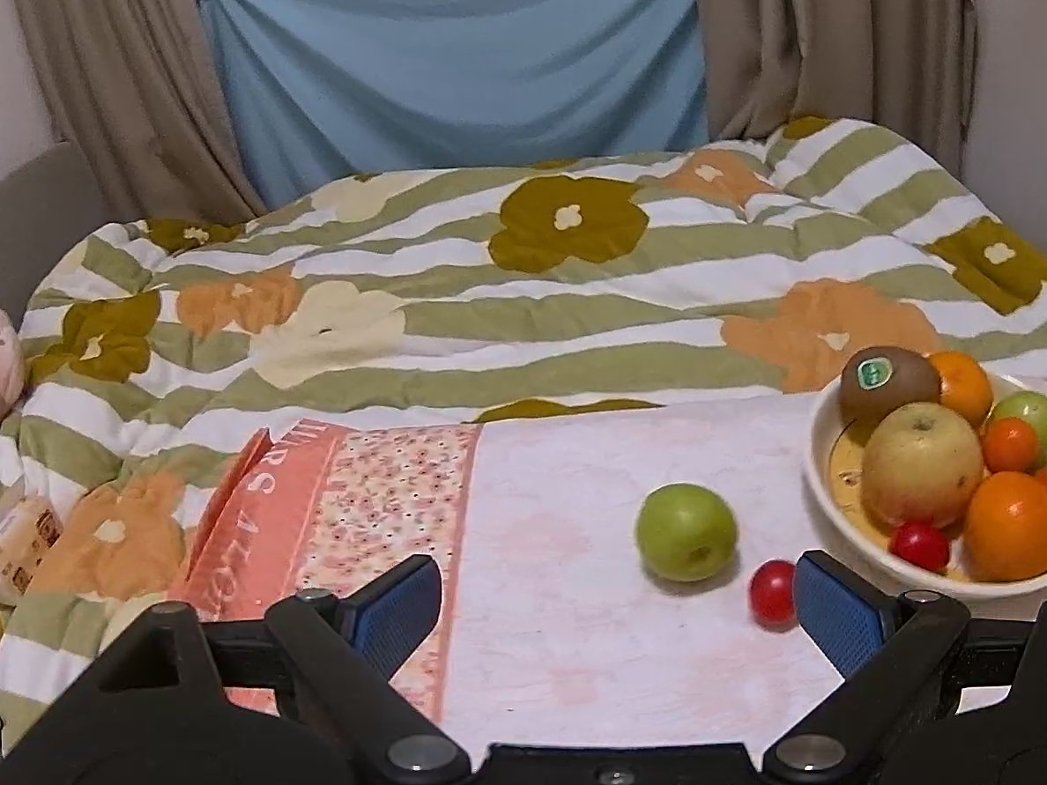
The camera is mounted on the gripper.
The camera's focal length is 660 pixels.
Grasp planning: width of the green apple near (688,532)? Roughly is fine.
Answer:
About 0.05m.
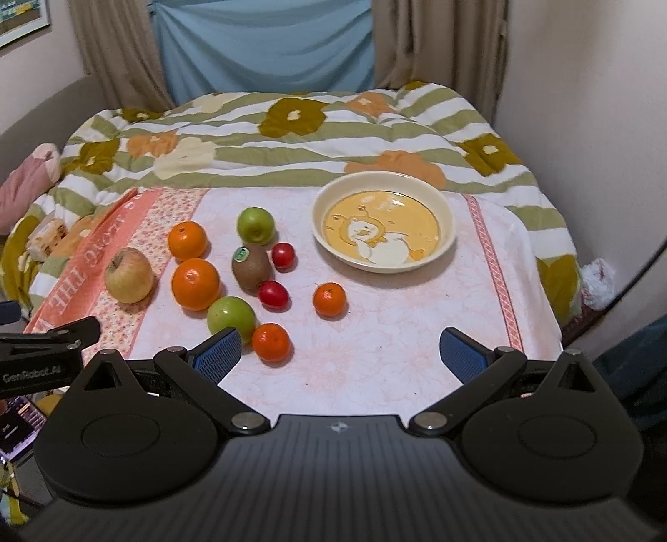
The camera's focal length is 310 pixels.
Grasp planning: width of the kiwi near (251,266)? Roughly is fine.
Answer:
About 0.05m.
